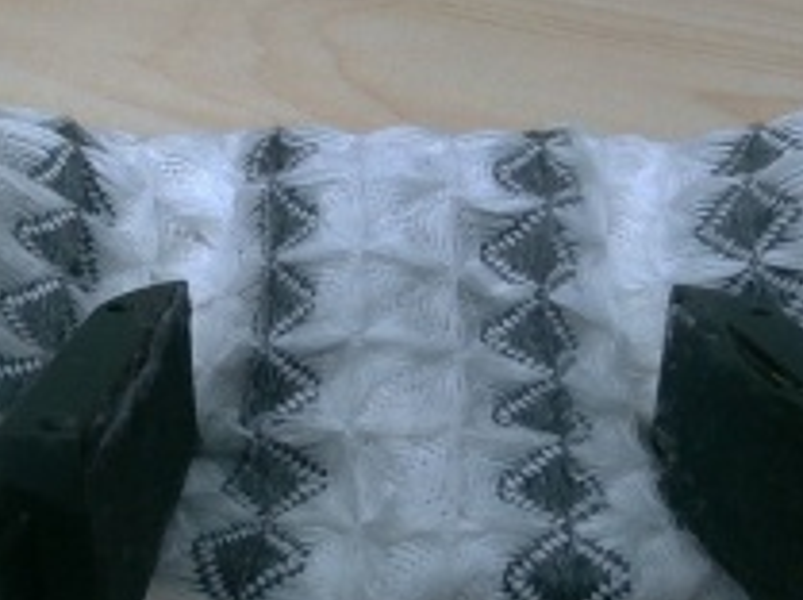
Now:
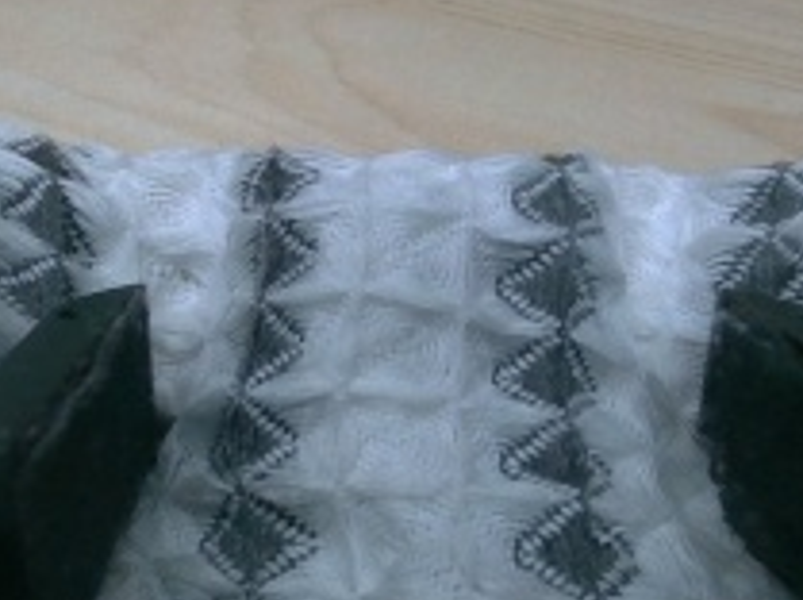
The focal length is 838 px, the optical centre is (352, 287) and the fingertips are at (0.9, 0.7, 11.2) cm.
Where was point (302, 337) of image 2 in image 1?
[314, 291]
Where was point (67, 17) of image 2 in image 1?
[95, 28]
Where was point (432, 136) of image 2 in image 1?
[427, 121]
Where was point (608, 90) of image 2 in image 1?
[595, 77]
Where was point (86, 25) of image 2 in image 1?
[112, 35]
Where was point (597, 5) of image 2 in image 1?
[585, 2]
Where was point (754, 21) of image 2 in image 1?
[736, 11]
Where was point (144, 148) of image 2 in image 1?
[161, 133]
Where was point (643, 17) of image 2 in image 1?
[629, 11]
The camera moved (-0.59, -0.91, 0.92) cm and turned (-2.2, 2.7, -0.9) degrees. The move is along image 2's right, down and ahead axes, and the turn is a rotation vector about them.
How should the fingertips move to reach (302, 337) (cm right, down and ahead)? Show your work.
Match in image 1: (314, 291)
Lens distortion: small
Corrected for the turn = (314, 291) rotated by (2.2, -2.7, 0.9) degrees = (274, 258)
Disparity in y = 258 − 337 = -79 px
Pixels from centre = 258 − 287 = -29 px
Depth = (focal length × move down − pixels from centre × move ahead) / disparity = (838 × (-0.91) − (-29) × 0.92) / (-79) = (-762.58 − (-26.68)) / (-79) = -735.9 / (-79) = 9.3 cm
Right of the camera = (x − centre x) × depth / focal length = (302 − 352) × 9.3 / 838 = -0.6 cm
Down from the camera = (y − centre y) × depth / focal length = (337 − 287) × 9.3 / 838 = 0.6 cm
From the fingertips = (right, down, depth) − fingertips = (-0.6, 0.6, 9.3) − (0.9, 0.7, 11.2) = (-1.5, -0.1, -1.9) cm
Between the fingers? yes
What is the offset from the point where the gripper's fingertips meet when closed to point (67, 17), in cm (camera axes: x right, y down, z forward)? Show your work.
Match in image 1: (95, 28)
Lens distortion: small
Corrected for the turn = (95, 28) rotated by (2.2, -2.7, 0.9) degrees = (52, -17)
Disparity in y = -17 − 17 = -34 px
Pixels from centre = -17 − 287 = -304 px
Depth = (focal length × move down − pixels from centre × move ahead) / disparity = (838 × (-0.91) − (-304) × 0.92) / (-34) = (-762.58 − (-279.68)) / (-34) = -482.9 / (-34) = 14.2 cm
Right of the camera = (x − centre x) × depth / focal length = (67 − 352) × 14.2 / 838 = -4.8 cm
Down from the camera = (y − centre y) × depth / focal length = (17 − 287) × 14.2 / 838 = -4.6 cm
From the fingertips = (right, down, depth) − fingertips = (-4.8, -4.6, 14.2) − (0.9, 0.7, 11.2) = (-5.7, -5.3, 3.0) cm
Between the fingers? no
